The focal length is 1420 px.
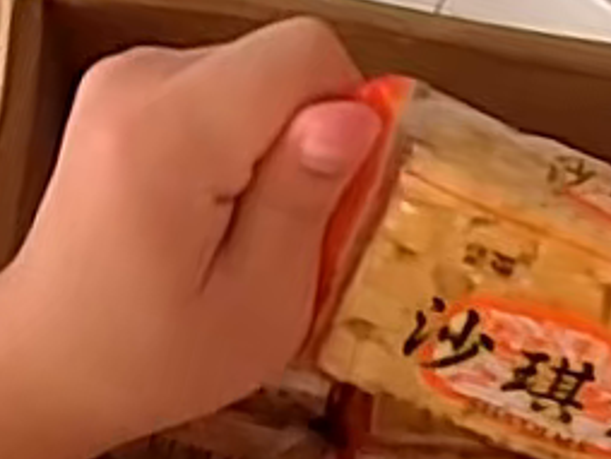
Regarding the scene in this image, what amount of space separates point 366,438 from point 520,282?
0.268 m

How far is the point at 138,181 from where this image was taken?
298 millimetres

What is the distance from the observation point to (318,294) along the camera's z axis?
0.336 m

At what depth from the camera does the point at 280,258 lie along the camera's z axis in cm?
31.3

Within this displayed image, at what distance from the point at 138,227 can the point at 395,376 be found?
73 millimetres

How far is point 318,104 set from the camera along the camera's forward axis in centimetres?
29.7

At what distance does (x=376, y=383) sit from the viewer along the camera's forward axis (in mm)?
336

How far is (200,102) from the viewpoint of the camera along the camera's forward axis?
0.963 ft

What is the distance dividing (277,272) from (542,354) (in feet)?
0.200

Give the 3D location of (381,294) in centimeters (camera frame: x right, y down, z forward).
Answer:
(1.7, 1.5, 32.3)

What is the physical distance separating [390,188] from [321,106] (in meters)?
0.028

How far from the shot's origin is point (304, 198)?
1.003ft

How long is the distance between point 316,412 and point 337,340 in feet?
0.813

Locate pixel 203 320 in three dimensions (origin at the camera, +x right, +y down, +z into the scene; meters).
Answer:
(-0.023, 0.020, 0.319)

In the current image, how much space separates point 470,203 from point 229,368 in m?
0.072

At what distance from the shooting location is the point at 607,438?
32.4 cm

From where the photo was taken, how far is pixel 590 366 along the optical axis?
12.33 inches

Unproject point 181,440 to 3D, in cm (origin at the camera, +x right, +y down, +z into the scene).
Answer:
(-4.9, 8.3, 55.9)
